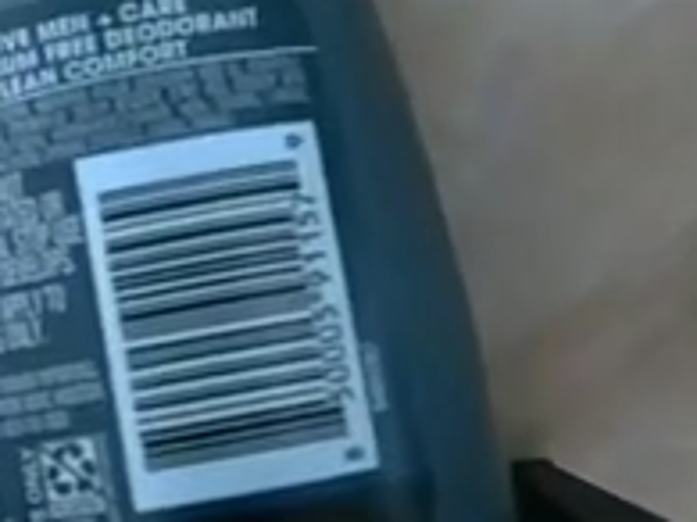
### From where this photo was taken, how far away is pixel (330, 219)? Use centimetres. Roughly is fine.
8

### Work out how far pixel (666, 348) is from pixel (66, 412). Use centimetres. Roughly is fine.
6

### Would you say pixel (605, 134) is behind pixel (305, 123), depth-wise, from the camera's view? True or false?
True

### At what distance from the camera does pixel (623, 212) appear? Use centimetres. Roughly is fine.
11

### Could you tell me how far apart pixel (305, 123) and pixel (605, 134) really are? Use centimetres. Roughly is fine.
3

